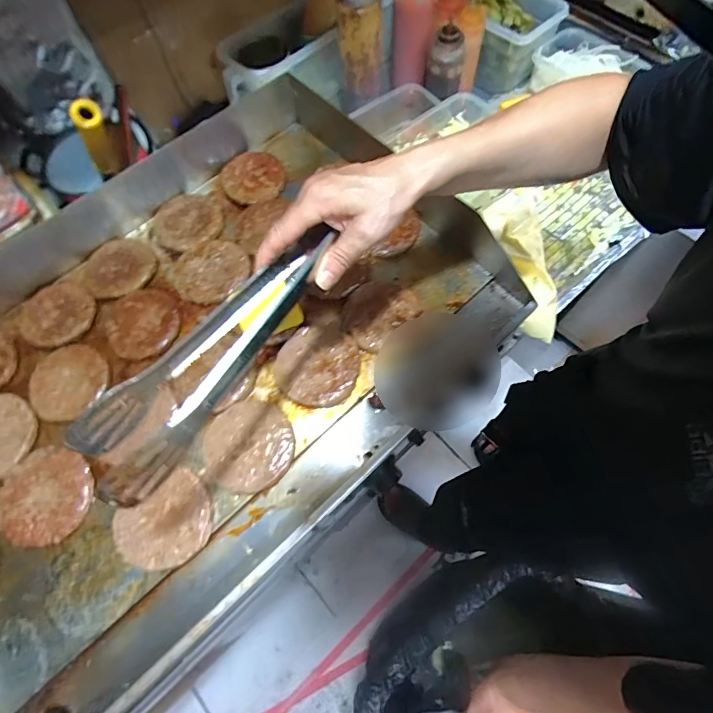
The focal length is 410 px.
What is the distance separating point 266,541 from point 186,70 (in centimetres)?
80.6

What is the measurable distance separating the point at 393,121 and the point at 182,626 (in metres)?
0.903

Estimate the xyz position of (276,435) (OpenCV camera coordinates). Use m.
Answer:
(-0.089, 0.088, 0.453)

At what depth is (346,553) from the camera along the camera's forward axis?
1.172 m

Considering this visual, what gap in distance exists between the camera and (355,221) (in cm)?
30.6

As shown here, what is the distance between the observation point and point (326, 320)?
0.509 m

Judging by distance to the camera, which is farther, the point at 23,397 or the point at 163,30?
the point at 163,30

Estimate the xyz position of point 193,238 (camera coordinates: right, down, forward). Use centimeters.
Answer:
(-21.8, -15.9, 54.6)

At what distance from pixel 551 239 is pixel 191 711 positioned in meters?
1.390

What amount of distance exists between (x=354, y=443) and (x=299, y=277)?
224 millimetres

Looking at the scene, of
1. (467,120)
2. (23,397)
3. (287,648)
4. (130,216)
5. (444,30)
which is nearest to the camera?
(23,397)

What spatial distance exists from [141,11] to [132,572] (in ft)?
2.660

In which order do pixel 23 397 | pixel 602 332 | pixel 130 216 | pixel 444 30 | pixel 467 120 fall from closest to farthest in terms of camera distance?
pixel 23 397, pixel 130 216, pixel 444 30, pixel 467 120, pixel 602 332

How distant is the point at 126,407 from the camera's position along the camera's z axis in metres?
0.311

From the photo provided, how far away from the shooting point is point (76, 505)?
16.72 inches

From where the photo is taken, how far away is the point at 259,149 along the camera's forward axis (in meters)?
0.610

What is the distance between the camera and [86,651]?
0.386 meters

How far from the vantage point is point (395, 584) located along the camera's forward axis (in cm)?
116.0

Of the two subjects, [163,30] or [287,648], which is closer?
[163,30]

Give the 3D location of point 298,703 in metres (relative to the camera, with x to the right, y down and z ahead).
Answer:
(-0.150, 0.899, 1.055)

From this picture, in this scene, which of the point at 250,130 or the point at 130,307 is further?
the point at 250,130

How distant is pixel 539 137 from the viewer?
0.342 m

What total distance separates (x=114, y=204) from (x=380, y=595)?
114.1 cm
